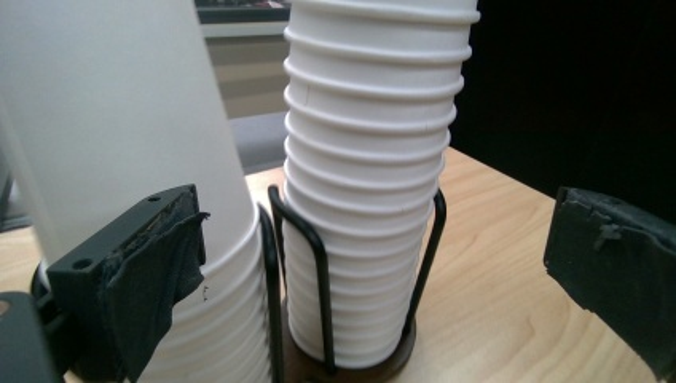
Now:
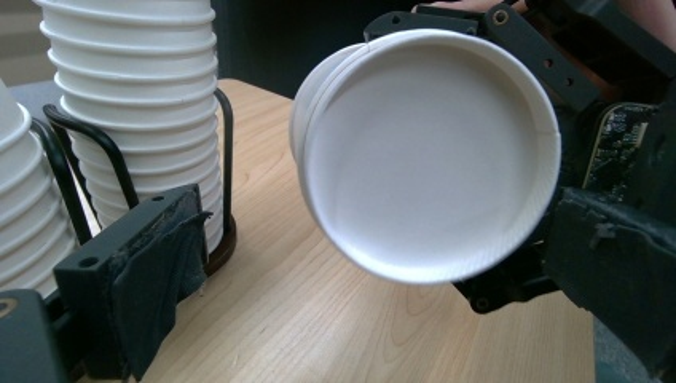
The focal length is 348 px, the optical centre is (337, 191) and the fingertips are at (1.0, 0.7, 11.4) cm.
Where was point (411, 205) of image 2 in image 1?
out of view
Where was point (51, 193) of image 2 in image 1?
[259, 289]
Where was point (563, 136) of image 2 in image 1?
out of view
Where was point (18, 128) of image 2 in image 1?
[248, 230]
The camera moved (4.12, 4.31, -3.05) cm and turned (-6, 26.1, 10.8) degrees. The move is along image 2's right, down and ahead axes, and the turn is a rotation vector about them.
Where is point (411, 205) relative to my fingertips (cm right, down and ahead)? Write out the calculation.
Same point in image 1: out of view, so can't triangulate
Depth ≈ 9.5 cm
Right of the camera = (x − centre x) × depth ÷ focal length = (411 − 337) × 9.5 ÷ 348 = 2.0 cm
Down from the camera = (y − centre y) × depth ÷ focal length = (205 − 191) × 9.5 ÷ 348 = 0.4 cm
From the fingertips = (right, down, depth) − fingertips = (2.0, 0.4, 9.5) − (1.0, 0.7, 11.4) = (1.0, -0.3, -1.9) cm
Between the fingers? yes
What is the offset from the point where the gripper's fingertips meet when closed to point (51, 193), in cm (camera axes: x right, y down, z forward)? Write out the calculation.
Same point in image 1: (259, 289)
Lens distortion: small
With the camera's turn undone = (259, 289) rotated by (6, -26.1, -10.8) degrees = (88, 300)
Disparity in y = 300 − 193 = 107 px
Pixels from centre = 300 − 191 = 109 px
Depth = (focal length × move down − pixels from centre × move ahead) ÷ disparity = (348 × 4.31 − 109 × (-3.05)) ÷ 107 = (1499.88 − (-332.45)) ÷ 107 = 1832.33 ÷ 107 = 17.1 cm
Right of the camera = (x − centre x) × depth ÷ focal length = (51 − 337) × 17.1 ÷ 348 = -14.1 cm
Down from the camera = (y − centre y) × depth ÷ focal length = (193 − 191) × 17.1 ÷ 348 = 0.1 cm
From the fingertips = (right, down, depth) − fingertips = (-14.1, 0.1, 17.1) − (1.0, 0.7, 11.4) = (-15.1, -0.6, 5.7) cm
Between the fingers? no
